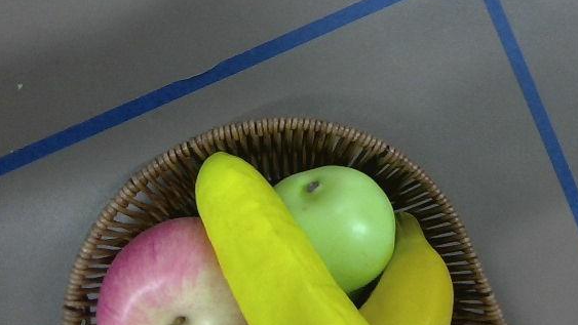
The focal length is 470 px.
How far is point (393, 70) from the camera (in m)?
0.306
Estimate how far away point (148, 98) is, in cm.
29.0
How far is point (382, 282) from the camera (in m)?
0.234
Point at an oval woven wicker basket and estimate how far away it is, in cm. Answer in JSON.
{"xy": [281, 147], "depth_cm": 27.5}
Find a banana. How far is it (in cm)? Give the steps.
Position in the image: (409, 307)
Opposite edges: (380, 278), (452, 307)
Apparent size = √((452 - 380)² + (307 - 278)²) = 78 px
Real size ≈ 3.7 cm
Depth = focal length · real size / apparent size = 470 · 3.7 / 78 = 22.3 cm
